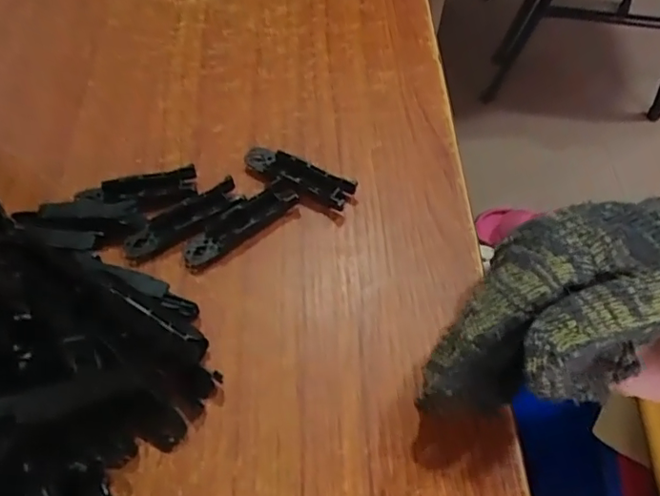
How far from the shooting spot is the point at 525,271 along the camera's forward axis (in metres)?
0.218

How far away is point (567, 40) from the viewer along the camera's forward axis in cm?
113.1

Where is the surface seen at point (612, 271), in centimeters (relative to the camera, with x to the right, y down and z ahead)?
(11.2, 0.9, 21.7)

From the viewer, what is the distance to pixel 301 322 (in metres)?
0.267

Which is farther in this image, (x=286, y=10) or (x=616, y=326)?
(x=286, y=10)

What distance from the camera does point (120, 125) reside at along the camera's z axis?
1.110ft

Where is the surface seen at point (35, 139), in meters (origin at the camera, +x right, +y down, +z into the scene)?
(-0.178, -0.066, 0.333)

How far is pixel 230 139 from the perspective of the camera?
1.075ft

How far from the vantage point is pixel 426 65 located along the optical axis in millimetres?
361

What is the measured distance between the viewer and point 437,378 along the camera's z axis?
21.3 cm

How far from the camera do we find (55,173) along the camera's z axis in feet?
1.041

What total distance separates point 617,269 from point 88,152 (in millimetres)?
286

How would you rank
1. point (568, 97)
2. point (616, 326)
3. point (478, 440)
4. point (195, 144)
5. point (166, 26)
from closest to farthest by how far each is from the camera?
point (616, 326) < point (478, 440) < point (195, 144) < point (166, 26) < point (568, 97)

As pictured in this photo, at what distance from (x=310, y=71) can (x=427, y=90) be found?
7.8 cm

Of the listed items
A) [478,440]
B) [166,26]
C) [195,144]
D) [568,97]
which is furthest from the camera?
[568,97]

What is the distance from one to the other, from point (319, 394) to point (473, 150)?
0.936 metres

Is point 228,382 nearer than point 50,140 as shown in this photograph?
Yes

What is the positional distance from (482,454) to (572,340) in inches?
2.59

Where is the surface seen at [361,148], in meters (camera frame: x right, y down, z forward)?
(0.019, -0.059, 0.324)

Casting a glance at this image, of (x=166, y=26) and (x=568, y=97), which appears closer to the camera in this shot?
(x=166, y=26)

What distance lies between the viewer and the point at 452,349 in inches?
8.46

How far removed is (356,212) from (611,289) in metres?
0.134

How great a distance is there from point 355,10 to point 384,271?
21.2cm
